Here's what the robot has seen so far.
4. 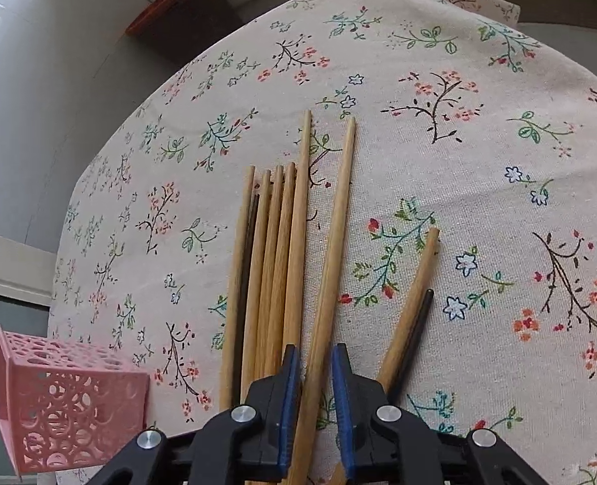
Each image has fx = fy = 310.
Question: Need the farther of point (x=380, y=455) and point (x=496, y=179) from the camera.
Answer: Point (x=496, y=179).

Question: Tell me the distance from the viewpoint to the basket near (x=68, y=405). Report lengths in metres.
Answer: About 0.118 meters.

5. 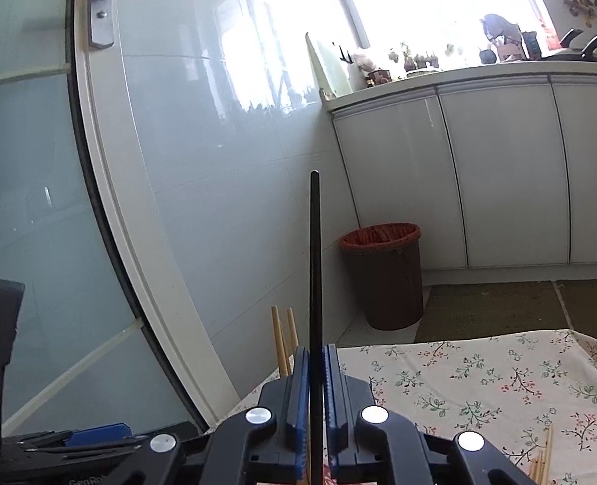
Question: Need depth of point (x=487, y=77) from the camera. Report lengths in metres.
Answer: About 0.739 meters.

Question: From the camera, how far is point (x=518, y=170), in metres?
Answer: About 0.788 meters.

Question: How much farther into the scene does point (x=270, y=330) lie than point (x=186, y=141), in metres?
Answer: About 0.144 meters.

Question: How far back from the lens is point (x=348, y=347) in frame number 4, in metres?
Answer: About 0.119 meters.

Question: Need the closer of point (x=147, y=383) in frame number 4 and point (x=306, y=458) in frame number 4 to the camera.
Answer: Point (x=306, y=458) in frame number 4.

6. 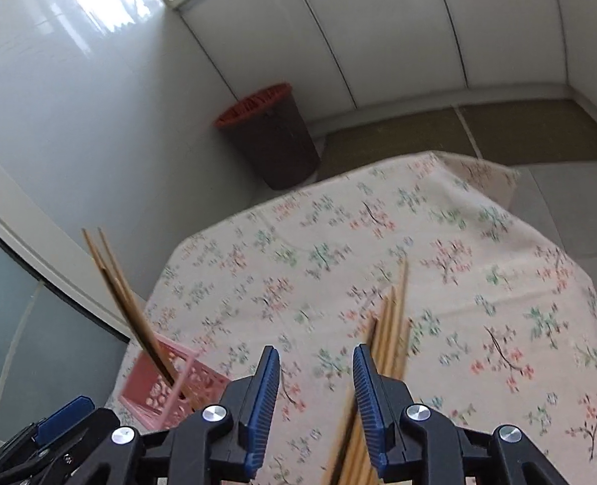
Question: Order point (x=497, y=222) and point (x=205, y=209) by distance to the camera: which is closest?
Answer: Point (x=497, y=222).

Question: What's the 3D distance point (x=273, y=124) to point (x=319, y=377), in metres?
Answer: About 0.752 meters.

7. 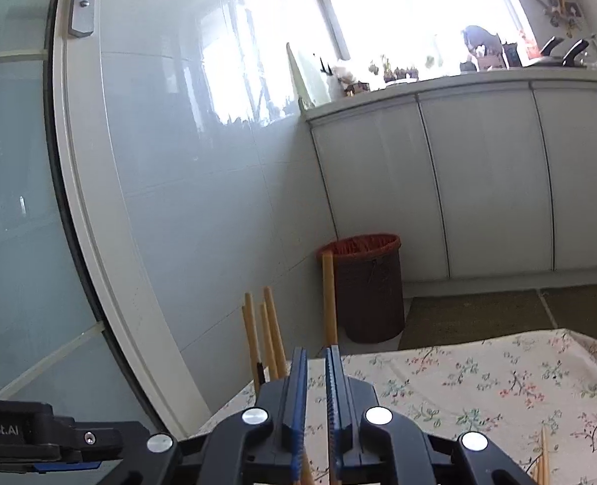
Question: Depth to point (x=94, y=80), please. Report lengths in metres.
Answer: About 0.298 meters.

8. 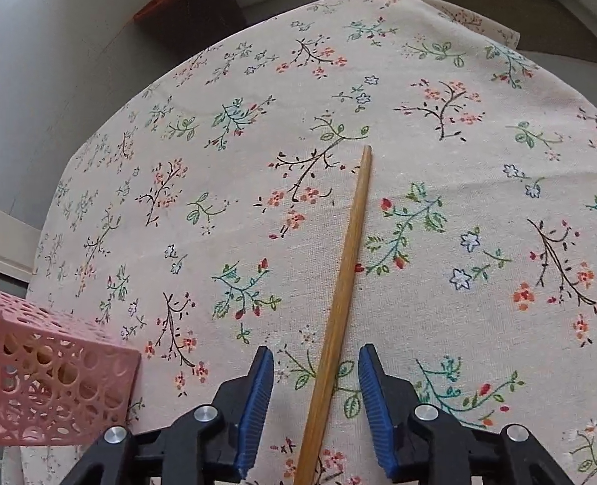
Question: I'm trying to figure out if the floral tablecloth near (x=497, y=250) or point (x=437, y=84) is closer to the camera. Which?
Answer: The floral tablecloth near (x=497, y=250).

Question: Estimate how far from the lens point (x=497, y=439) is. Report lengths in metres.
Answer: About 0.059 meters.

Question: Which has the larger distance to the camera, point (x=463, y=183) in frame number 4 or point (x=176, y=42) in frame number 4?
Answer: Point (x=176, y=42) in frame number 4.

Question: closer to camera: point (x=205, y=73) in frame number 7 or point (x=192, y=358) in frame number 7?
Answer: Point (x=192, y=358) in frame number 7.

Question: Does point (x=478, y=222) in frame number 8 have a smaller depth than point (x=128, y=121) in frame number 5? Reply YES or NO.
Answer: YES.

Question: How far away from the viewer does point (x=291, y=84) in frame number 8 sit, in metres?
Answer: About 0.200 meters.

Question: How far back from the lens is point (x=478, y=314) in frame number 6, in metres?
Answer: About 0.231 meters.

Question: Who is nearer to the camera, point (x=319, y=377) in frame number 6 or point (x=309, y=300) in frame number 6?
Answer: Point (x=319, y=377) in frame number 6.

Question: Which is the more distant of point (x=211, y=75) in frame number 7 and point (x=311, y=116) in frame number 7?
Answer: Point (x=311, y=116) in frame number 7.

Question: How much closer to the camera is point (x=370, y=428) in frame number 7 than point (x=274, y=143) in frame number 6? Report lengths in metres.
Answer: 0.827 meters.

